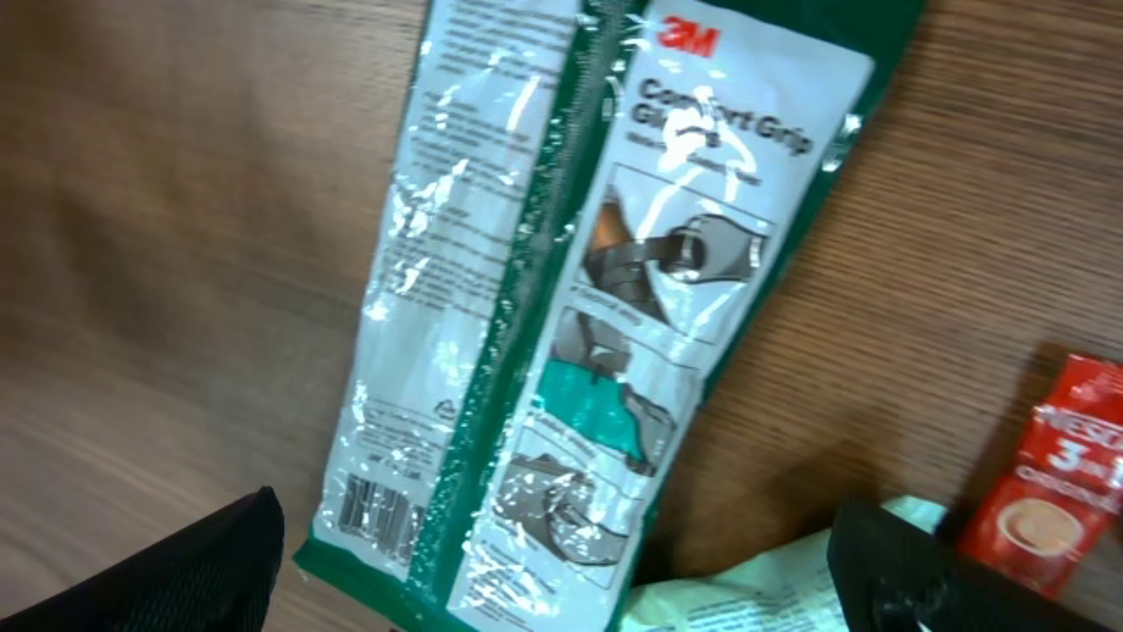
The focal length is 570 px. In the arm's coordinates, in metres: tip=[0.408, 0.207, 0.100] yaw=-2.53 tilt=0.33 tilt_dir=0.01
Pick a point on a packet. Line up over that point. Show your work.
Packet: at (1050, 508)
Spot straight below the gripper: (633, 359)
Offset right in the image ≈ 0.121 m
Offset up in the image ≈ -0.037 m
Image right, in the arm's axes = (cos(yaw), sin(yaw)) = (cos(-2.53), sin(-2.53)) = (-0.819, -0.574)
Image up, in the arm's axes = (-sin(yaw), cos(yaw)) = (0.574, -0.819)
Move = offset right * image right + offset up * image up = 0.121 * (-0.819, -0.574) + (-0.037) * (0.574, -0.819) = (-0.120, -0.039) m
Target = tip + move = (0.408, 0.207) + (-0.120, -0.039) = (0.288, 0.168) m
Length of the move = sqrt((-0.120)^2 + (-0.039)^2) = 0.126 m
Already lined up (within 0.02 m)? 0.126 >= 0.02, so no
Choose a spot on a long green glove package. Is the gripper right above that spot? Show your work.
Long green glove package: at (629, 130)
Spot straight below the gripper: (633, 359)
Offset right in the image ≈ -0.004 m
Offset up in the image ≈ 0.069 m
Image right, in the arm's axes = (cos(yaw), sin(yaw)) = (cos(-2.53), sin(-2.53)) = (-0.819, -0.574)
Image up, in the arm's axes = (-sin(yaw), cos(yaw)) = (0.574, -0.819)
Move = offset right * image right + offset up * image up = -0.004 * (-0.819, -0.574) + 0.069 * (0.574, -0.819) = (0.043, -0.054) m
Target = tip + move = (0.408, 0.207) + (0.043, -0.054) = (0.451, 0.153) m
Length of the move = sqrt(0.043^2 + (-0.054)^2) = 0.069 m
Lined up (within 0.02 m)? 0.069 >= 0.02, so no
